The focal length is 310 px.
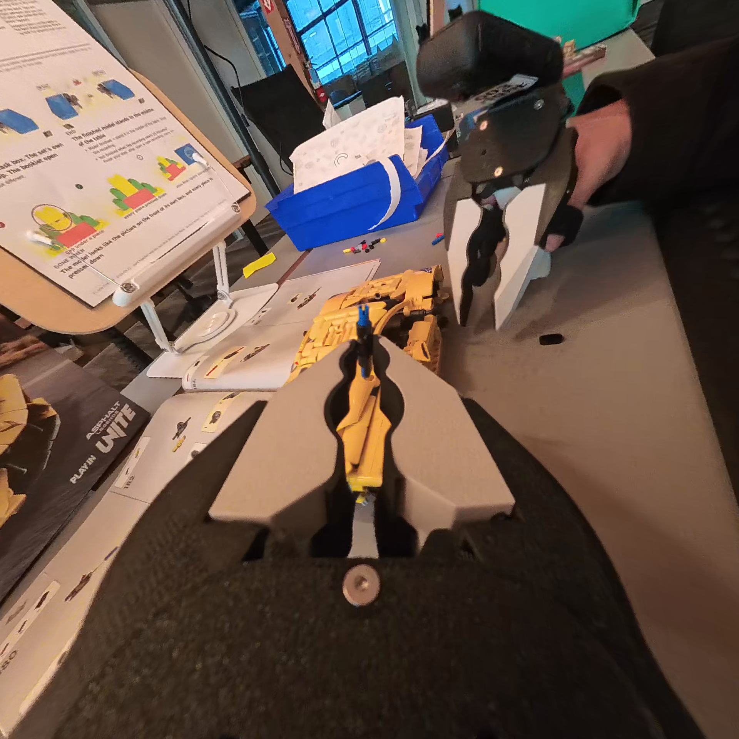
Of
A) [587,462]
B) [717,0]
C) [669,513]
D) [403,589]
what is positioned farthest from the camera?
[717,0]

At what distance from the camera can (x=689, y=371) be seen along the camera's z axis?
0.18 metres

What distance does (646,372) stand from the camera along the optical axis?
0.19 m

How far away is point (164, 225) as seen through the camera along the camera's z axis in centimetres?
39.0

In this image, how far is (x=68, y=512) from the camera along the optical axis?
1.042 ft

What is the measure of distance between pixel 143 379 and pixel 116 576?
0.55 m

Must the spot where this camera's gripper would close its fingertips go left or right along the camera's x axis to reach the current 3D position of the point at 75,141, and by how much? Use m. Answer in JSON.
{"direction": "left", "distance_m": 0.336}

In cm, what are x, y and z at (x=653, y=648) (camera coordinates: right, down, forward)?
(10.9, 10.7, 11.9)

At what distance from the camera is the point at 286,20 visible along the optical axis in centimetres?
329.3

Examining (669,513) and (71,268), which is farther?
(71,268)

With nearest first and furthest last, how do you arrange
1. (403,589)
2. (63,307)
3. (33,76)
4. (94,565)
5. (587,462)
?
(403,589), (587,462), (94,565), (63,307), (33,76)

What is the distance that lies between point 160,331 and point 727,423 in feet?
1.86

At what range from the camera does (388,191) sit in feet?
1.58

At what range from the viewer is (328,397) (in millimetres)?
96

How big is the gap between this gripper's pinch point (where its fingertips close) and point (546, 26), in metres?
1.37

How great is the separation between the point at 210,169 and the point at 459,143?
581 millimetres

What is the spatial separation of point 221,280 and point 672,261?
0.58 meters

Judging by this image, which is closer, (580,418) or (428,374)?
(428,374)

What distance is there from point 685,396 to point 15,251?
1.816ft

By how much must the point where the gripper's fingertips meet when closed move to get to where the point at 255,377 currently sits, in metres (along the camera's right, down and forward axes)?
(-0.121, 0.023, 0.177)

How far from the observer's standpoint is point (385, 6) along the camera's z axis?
479.5 centimetres

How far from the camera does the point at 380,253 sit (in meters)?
0.48

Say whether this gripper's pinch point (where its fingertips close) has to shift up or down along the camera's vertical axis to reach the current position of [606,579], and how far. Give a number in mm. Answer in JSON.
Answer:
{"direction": "down", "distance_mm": 51}

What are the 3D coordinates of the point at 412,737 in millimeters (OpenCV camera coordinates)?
(5, 43, 37)

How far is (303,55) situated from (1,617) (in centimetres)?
498.1

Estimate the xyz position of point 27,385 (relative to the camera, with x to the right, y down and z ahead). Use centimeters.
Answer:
(-33.7, 1.6, 30.6)

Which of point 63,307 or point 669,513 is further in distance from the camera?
point 63,307
